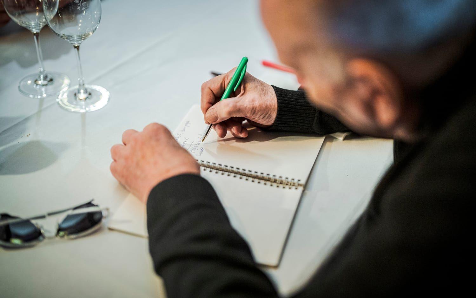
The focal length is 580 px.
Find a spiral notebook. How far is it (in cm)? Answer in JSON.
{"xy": [244, 183], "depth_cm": 67.5}
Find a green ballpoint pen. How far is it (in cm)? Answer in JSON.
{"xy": [231, 87], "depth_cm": 75.1}
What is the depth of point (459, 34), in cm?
49.4
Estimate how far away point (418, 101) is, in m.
0.518
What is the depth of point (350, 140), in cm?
75.4
